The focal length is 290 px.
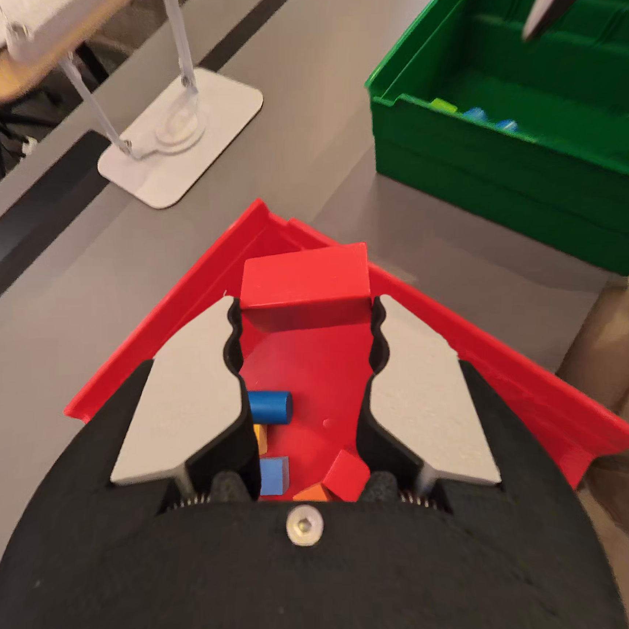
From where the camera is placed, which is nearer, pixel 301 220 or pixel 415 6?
pixel 301 220

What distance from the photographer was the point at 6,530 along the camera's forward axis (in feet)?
0.92

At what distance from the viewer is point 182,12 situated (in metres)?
0.53

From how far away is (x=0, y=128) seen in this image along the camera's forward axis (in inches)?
56.72

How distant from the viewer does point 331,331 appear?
0.30 m

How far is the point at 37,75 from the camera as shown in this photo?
0.25 m

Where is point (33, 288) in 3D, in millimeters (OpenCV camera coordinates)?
(-367, -33, 375)

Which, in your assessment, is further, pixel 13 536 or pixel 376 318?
pixel 376 318

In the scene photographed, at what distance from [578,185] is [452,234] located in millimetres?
104

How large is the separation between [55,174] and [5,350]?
0.27 m

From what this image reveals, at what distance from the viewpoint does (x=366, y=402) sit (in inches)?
2.98

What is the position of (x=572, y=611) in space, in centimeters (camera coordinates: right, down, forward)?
(3.8, 4.4, 4.3)

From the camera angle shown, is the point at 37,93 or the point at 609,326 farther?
the point at 37,93

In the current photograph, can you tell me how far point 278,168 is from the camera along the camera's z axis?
381 mm

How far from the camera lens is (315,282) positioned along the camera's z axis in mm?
132

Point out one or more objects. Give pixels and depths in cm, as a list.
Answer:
- green bin (506, 168): 25.1 cm
- red rectangular block (303, 280): 13.4 cm
- red bin (154, 335): 22.4 cm

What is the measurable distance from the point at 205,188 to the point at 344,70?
0.848ft

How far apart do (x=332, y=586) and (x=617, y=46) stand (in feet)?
1.61
